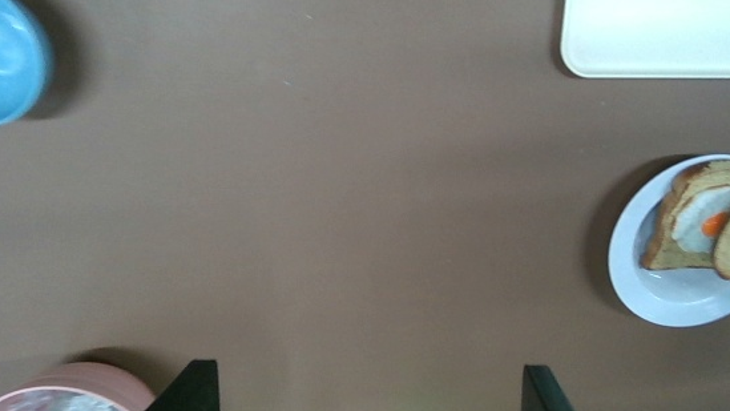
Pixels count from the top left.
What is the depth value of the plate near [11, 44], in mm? 493mm
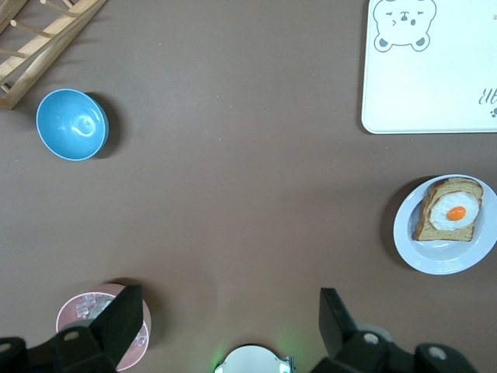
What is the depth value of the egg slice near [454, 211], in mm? 595mm
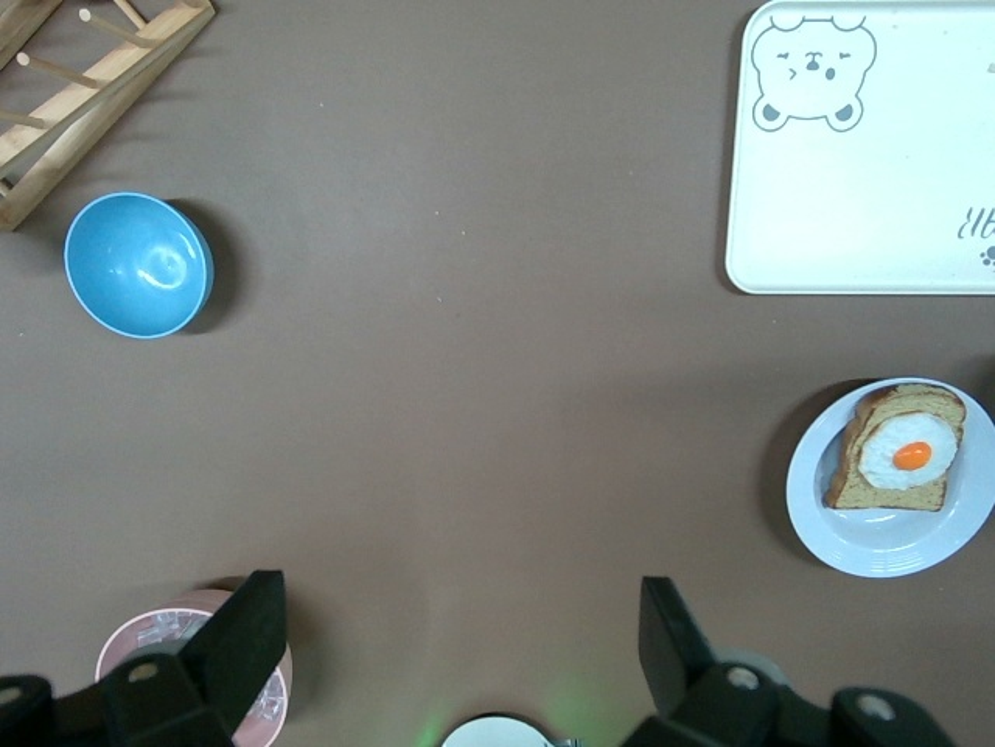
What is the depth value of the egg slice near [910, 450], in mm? 594mm
